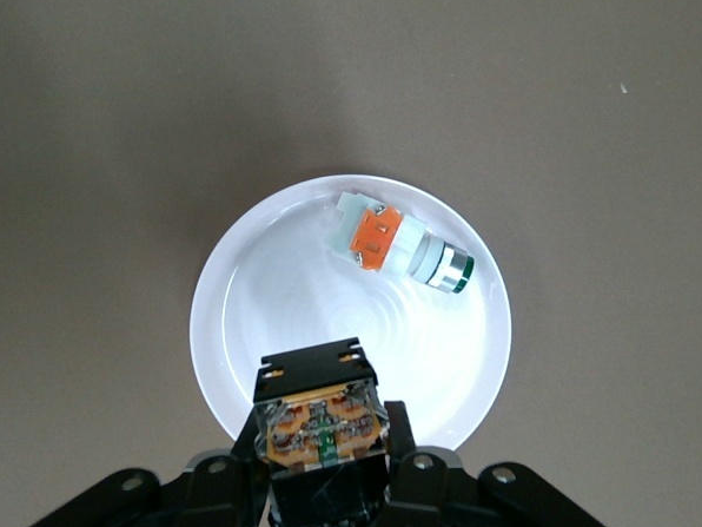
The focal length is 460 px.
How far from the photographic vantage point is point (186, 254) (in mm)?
273

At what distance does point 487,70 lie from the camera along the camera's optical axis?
26.3cm

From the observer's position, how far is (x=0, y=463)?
287 millimetres

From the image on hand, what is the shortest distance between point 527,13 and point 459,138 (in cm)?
8.1

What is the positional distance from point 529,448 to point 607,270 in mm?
124

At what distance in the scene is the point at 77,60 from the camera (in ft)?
0.848

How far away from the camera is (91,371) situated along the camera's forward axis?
0.281 m

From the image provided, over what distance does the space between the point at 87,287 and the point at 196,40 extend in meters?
0.158

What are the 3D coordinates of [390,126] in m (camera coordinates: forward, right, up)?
(0.266, 0.023, 0.080)

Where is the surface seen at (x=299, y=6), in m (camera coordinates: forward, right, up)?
(0.257, -0.029, 0.146)

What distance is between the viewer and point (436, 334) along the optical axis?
10.90 inches

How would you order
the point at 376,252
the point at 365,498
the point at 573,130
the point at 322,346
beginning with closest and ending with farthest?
the point at 365,498, the point at 322,346, the point at 376,252, the point at 573,130

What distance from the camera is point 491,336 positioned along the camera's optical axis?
0.886ft

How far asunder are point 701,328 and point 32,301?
415 millimetres

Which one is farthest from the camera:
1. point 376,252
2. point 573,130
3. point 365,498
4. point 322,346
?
point 573,130

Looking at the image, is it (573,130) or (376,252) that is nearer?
(376,252)

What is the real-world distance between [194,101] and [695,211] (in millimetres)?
309

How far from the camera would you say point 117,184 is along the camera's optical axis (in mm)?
267

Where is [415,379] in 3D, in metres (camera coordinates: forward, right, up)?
(0.280, 0.039, -0.071)

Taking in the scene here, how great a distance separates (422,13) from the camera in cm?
25.8

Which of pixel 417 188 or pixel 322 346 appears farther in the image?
pixel 417 188

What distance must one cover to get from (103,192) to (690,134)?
353 millimetres
